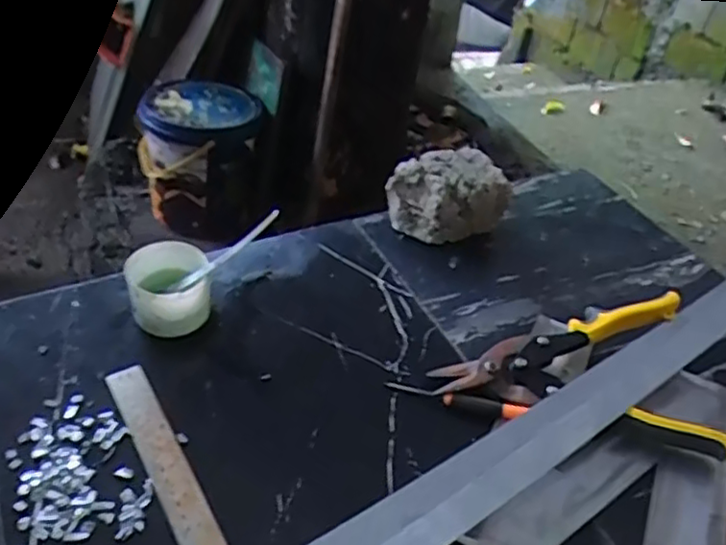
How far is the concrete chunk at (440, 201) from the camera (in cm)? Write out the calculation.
Endpoints: (385, 194), (511, 194)
Real span ≈ 13.2 cm
Span in the image = 511 − 385 = 126 px
Focal length ≈ 670 px
Depth = focal length × real span ÷ span in the image = 670 × 13.2 ÷ 126 = 70.2 cm
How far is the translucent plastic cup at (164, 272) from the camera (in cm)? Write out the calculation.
Endpoints: (166, 240), (166, 338)
Real span ≈ 8.3 cm
Span in the image = 338 − 240 = 98 px
Depth = focal length × real span ÷ span in the image = 670 × 8.3 ÷ 98 = 56.7 cm
